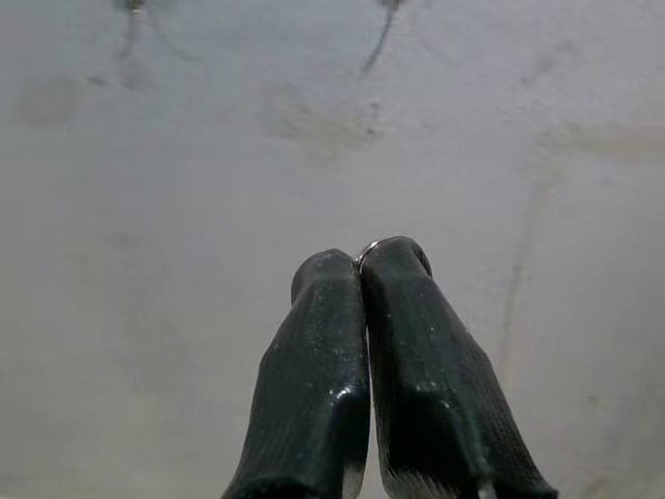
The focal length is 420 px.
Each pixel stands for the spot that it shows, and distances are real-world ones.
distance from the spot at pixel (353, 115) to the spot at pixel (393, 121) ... 1.7 in
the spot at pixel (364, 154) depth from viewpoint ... 19.2 in
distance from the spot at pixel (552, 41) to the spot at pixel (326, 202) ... 11.3 in
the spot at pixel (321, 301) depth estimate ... 2.8 in
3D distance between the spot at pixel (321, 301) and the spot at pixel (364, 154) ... 17.1 in
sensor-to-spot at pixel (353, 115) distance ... 18.5 in
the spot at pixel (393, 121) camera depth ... 18.4 in
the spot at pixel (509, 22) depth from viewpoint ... 16.2 in
